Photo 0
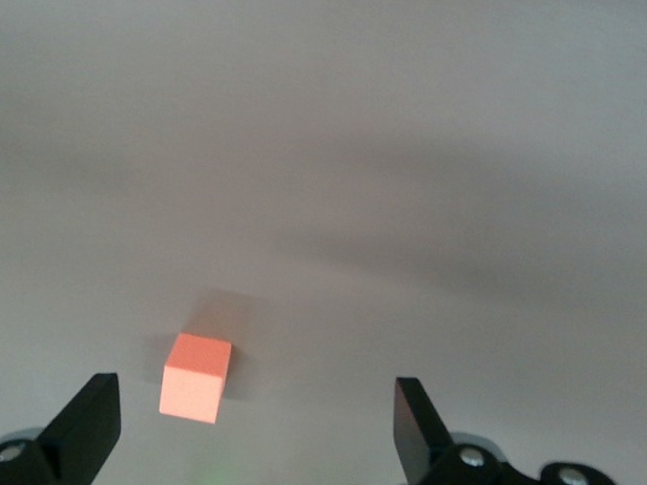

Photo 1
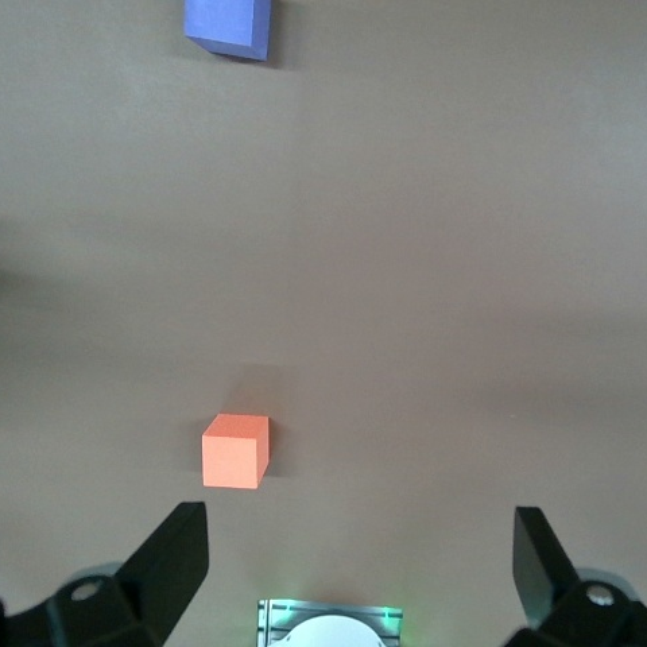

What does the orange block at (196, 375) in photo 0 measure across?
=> 2.5 in
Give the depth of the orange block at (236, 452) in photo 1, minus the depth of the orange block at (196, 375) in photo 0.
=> 3.9 in
